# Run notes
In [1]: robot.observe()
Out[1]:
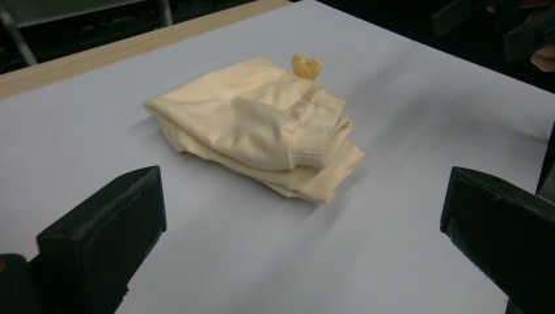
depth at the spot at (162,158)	0.288 m
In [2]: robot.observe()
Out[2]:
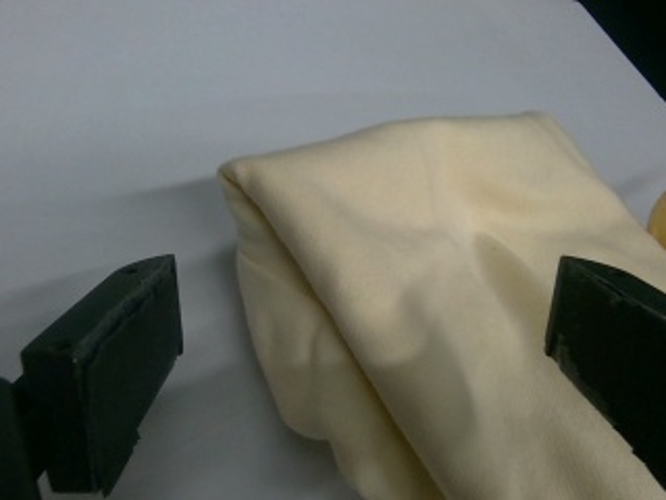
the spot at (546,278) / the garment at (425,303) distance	0.068 m
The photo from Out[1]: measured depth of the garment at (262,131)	0.237 m
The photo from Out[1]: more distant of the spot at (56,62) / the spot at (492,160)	The spot at (56,62)
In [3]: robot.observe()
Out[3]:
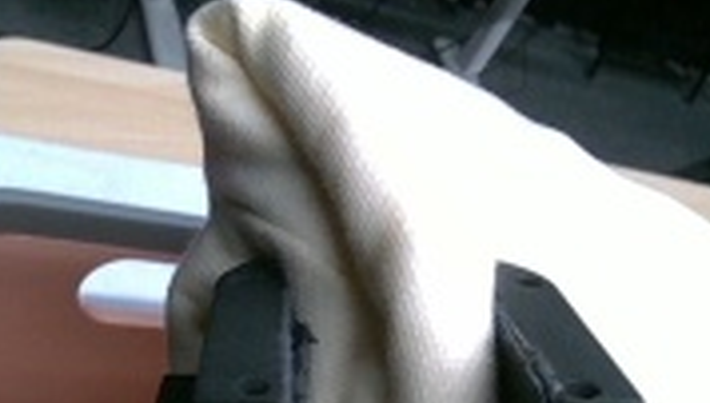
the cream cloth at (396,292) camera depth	0.088 m
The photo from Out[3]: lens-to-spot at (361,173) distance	0.093 m
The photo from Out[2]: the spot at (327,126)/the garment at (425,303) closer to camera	The garment at (425,303)
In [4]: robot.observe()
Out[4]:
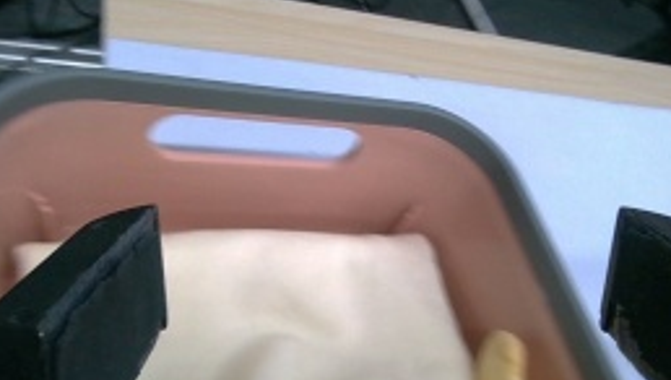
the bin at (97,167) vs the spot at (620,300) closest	The spot at (620,300)
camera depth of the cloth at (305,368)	0.210 m
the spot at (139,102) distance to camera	0.199 m
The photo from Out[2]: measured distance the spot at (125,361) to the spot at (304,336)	0.043 m
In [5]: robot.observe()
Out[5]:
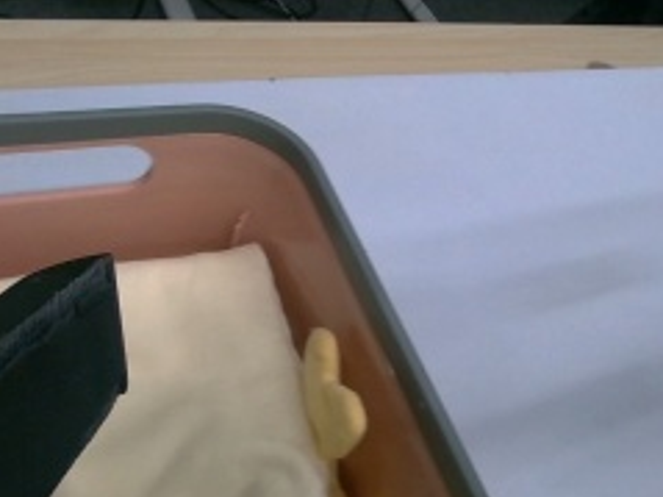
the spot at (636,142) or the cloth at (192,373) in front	The cloth at (192,373)
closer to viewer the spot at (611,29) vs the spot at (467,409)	The spot at (467,409)
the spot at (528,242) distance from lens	0.360 m
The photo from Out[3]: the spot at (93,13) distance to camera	1.632 m
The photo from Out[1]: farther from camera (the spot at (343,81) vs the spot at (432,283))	The spot at (343,81)
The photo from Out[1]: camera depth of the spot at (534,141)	0.366 m
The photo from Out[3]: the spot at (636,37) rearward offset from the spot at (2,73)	2.235 m
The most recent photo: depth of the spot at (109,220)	0.251 m
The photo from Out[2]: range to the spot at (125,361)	0.070 m
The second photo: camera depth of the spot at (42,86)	0.135 m
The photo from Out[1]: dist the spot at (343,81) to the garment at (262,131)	0.229 m
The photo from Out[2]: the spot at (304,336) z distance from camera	0.104 m
